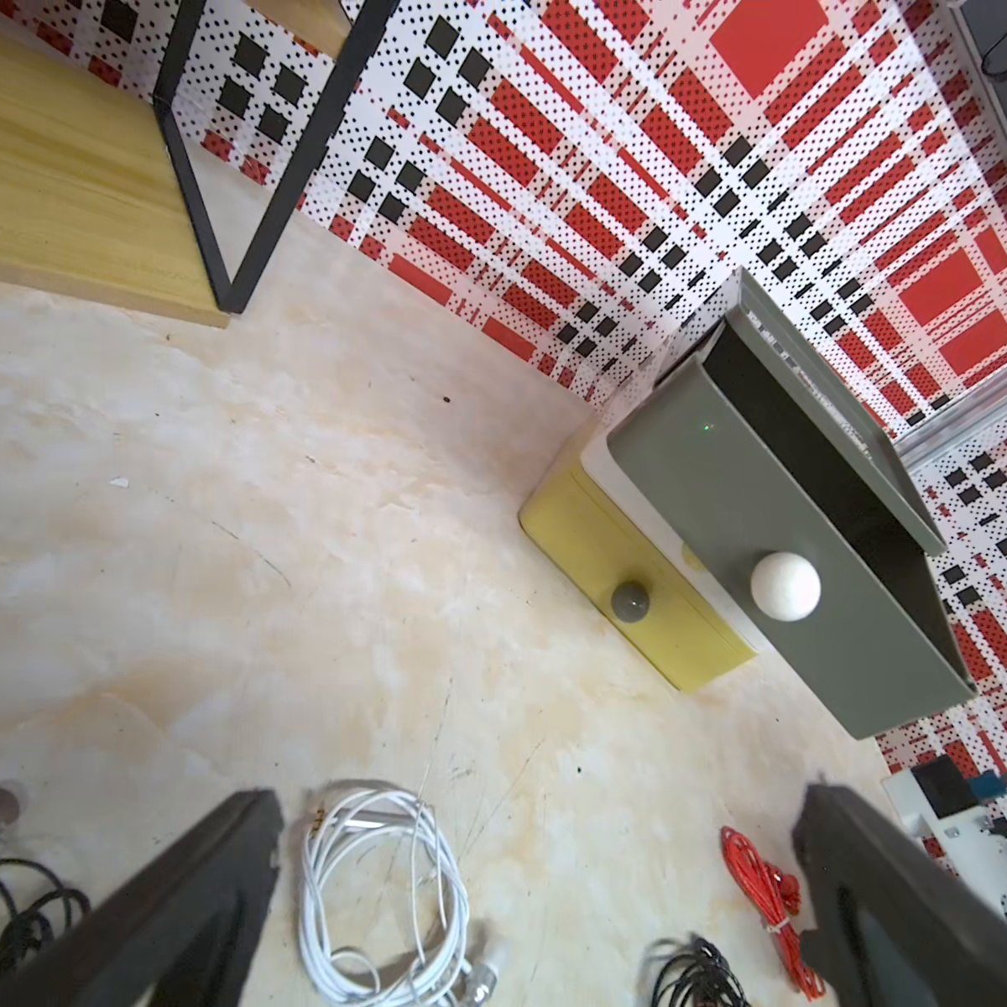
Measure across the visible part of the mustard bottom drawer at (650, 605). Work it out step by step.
Physical size ≈ 19.8 cm
Edge pixels: (542, 483), (715, 677)
Apparent size = √((715 - 542)² + (677 - 483)²) = 260 px
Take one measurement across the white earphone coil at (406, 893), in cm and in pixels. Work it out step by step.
Physical size ≈ 7.5 cm
Edge pixels: (296, 893), (467, 893)
Apparent size = 467 - 296 = 171 px
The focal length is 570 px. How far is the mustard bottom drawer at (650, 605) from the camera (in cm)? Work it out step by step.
Depth = focal length · physical size / apparent size = 570 · 19.8 / 260 = 43.4 cm
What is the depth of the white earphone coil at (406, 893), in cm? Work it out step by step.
Depth = focal length · physical size / apparent size = 570 · 7.5 / 171 = 25.0 cm
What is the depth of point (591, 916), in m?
0.300
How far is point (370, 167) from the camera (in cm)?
50.4
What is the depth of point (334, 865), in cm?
23.4
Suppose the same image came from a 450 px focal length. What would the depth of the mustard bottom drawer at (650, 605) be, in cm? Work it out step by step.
Depth = focal length · physical size / apparent size = 450 · 19.8 / 260 = 34.3 cm
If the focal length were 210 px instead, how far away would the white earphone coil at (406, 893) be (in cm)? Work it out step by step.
Depth = focal length · physical size / apparent size = 210 · 7.5 / 171 = 9.2 cm
